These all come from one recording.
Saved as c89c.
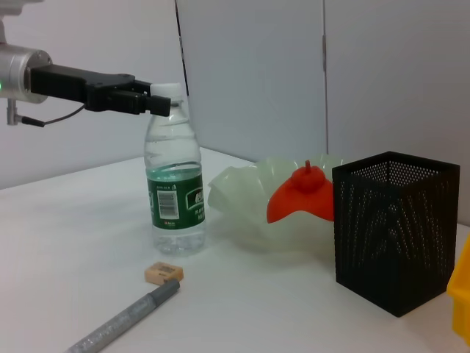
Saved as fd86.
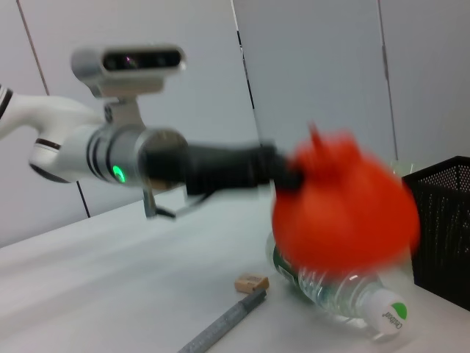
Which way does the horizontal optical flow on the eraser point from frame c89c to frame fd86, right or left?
right
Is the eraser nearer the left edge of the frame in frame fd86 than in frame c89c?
no
